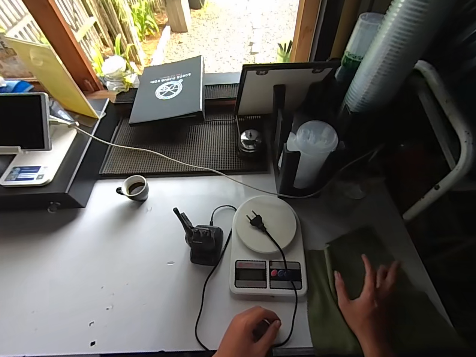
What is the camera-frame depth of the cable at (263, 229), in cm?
51.1
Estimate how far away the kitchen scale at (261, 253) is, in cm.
52.6
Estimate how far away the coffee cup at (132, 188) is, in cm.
61.7
